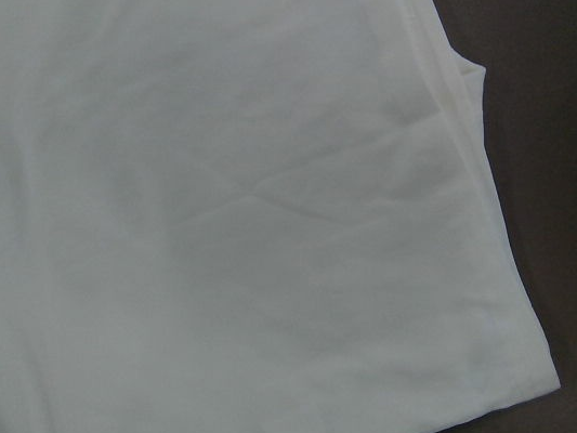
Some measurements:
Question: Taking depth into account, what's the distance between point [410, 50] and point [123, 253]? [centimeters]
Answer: About 20 cm

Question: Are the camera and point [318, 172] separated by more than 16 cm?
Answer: Yes

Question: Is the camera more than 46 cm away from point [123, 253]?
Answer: No

